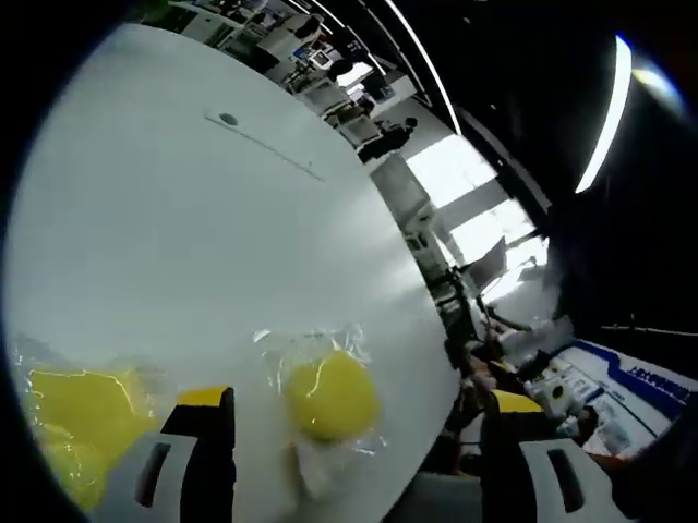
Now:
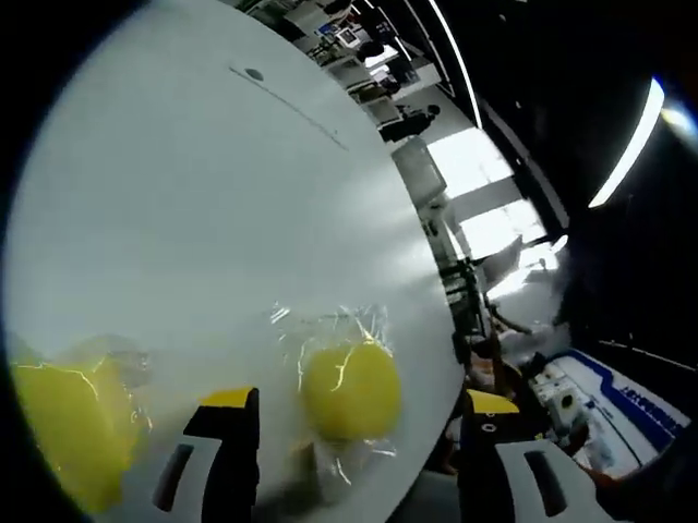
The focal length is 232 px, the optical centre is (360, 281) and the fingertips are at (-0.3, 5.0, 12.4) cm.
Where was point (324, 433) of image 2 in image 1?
[307, 435]
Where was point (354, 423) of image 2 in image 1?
[332, 424]
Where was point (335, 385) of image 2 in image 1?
[311, 389]
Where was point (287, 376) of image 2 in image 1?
[270, 385]
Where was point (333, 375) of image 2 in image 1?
[310, 381]
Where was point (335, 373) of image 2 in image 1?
[312, 379]
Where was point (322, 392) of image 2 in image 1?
[300, 397]
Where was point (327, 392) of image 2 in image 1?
[305, 397]
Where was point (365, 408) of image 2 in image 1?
[340, 409]
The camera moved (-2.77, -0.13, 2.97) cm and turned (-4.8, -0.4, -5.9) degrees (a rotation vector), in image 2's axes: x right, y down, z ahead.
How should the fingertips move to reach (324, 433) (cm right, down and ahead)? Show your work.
In image 1: (307, 435)
Lens distortion: too large to triangulate
Estimated depth ≈ 14.3 cm
Right of the camera ≈ -2.7 cm
Down from the camera ≈ 11.2 cm
Offset = (right, down, depth) − fingertips = (-2.7, 11.2, 14.3) − (-0.3, 5.0, 12.4) = (-2.4, 6.2, 1.9) cm
Would the fingertips close on that exact spot? no
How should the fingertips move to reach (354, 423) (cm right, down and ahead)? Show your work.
In image 1: (332, 424)
Lens distortion: too large to triangulate
Estimated depth ≈ 13.5 cm
Right of the camera ≈ -0.4 cm
Down from the camera ≈ 9.5 cm
Offset = (right, down, depth) − fingertips = (-0.4, 9.5, 13.5) − (-0.3, 5.0, 12.4) = (-0.1, 4.5, 1.1) cm
Would the fingertips close on that exact spot? no
